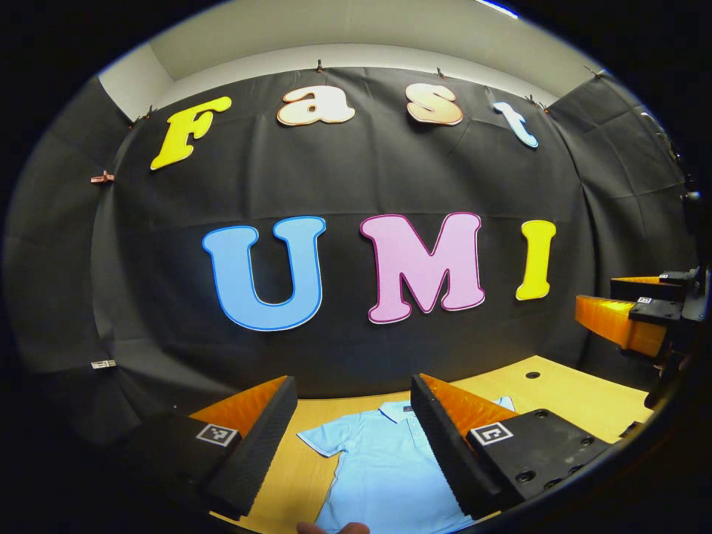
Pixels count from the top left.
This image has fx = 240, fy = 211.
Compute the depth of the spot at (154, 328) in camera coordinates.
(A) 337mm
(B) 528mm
B
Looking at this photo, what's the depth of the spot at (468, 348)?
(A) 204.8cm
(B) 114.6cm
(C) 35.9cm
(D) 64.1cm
D
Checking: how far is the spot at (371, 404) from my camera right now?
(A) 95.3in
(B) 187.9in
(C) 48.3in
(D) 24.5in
D
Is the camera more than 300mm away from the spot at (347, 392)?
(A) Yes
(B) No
A
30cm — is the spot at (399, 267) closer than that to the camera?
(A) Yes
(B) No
B
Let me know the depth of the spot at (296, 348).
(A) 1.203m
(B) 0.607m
B
